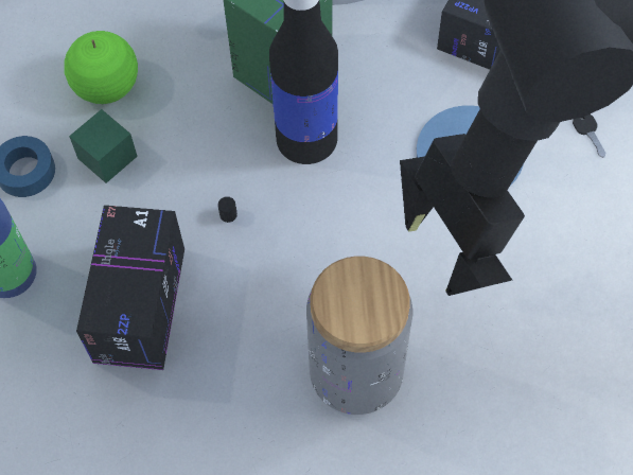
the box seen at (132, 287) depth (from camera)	94.2 centimeters
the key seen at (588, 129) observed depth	109.3 centimeters
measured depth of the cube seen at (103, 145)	104.8 centimeters
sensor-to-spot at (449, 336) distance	100.0 centimeters
